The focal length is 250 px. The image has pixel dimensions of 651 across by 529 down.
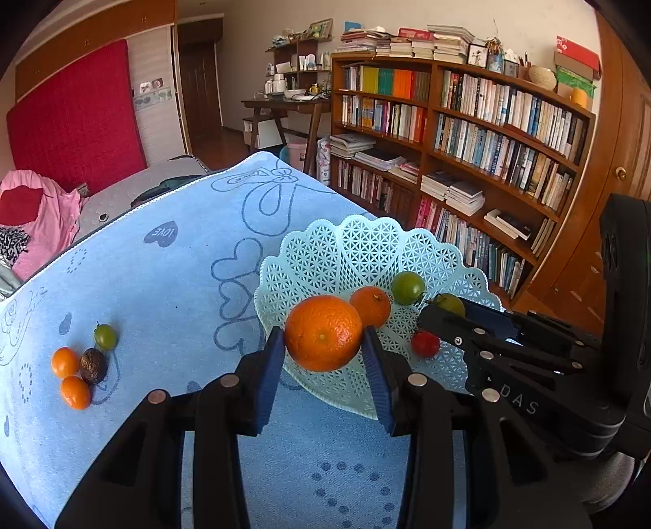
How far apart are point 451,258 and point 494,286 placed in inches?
52.08

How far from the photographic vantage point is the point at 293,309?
0.396ft

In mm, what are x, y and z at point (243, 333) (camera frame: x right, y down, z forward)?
(-78, 63, 231)

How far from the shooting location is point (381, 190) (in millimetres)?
1661

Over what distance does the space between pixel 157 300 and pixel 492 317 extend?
1.102ft

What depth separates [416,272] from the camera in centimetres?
27.0

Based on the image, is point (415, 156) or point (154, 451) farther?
point (415, 156)

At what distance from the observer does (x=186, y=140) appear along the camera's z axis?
2.678 m

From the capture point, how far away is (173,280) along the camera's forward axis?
0.900 ft

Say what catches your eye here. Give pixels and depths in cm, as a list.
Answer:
- blue cloth [171,285]: 26.9 cm
- orange [324,333]: 10.9 cm
- basket [366,248]: 28.1 cm
- dark heart [162,233]: 34.2 cm

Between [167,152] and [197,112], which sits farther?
[197,112]

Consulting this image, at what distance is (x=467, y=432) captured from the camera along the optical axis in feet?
0.197

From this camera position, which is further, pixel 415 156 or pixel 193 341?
pixel 415 156

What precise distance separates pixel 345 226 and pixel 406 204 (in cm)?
140.5

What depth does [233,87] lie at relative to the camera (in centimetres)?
334.3

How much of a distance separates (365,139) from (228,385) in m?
1.905

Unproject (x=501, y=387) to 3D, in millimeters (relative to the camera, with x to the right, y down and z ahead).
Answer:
(72, 48, 73)

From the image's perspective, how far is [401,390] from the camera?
2.98 inches
